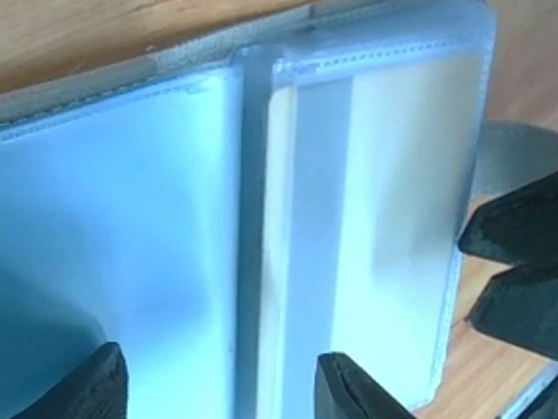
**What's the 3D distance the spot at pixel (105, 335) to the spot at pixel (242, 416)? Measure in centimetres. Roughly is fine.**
5 centimeters

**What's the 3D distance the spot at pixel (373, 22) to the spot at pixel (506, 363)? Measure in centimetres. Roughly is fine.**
18 centimeters

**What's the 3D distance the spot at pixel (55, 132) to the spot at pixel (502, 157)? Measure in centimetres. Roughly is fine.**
12 centimeters

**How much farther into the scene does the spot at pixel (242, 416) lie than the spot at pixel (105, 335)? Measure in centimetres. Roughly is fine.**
4 centimeters

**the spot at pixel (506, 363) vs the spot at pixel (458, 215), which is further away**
The spot at pixel (506, 363)

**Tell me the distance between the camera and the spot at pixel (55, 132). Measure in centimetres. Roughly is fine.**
12 centimeters

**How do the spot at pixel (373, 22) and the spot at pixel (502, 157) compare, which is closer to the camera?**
The spot at pixel (373, 22)

